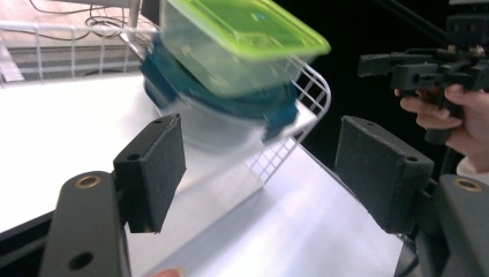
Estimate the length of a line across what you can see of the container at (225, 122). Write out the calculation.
True size ≈ 12.5 cm
Opposite edges: (145, 81), (282, 127)
Size in pixels = √((282 − 145)² + (127 − 81)²) = 145 px
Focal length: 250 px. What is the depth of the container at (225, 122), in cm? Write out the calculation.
Distance = focal length × true size ÷ size in pixels = 250 × 12.5 ÷ 145 = 21.6 cm
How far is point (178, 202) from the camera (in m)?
0.405
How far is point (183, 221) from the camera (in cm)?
38.7
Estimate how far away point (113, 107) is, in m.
0.238
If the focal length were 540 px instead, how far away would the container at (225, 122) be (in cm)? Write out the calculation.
Distance = focal length × true size ÷ size in pixels = 540 × 12.5 ÷ 145 = 46.6 cm
